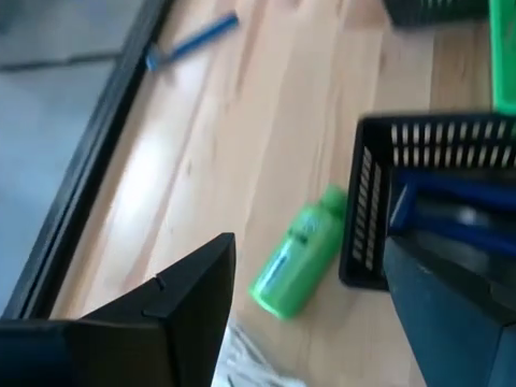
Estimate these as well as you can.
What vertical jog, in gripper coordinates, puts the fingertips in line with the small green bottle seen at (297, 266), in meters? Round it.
0.07 meters down

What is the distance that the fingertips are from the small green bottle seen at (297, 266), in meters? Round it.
0.13 meters

